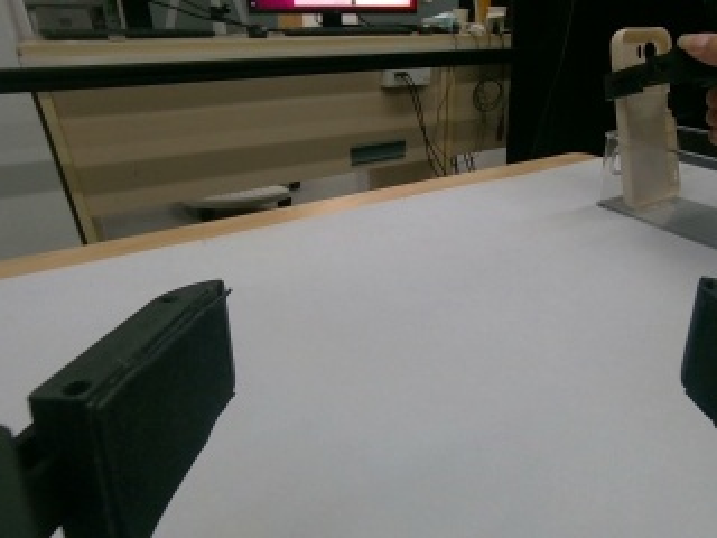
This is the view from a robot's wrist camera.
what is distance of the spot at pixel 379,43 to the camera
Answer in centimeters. 147.4 centimeters.
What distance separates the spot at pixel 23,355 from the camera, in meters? 0.300 meters.
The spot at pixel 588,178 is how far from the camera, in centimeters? 56.9 centimeters.
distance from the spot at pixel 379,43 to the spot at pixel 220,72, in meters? 0.603 meters.
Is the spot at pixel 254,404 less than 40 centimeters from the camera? Yes.
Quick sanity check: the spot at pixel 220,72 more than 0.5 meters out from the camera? Yes.
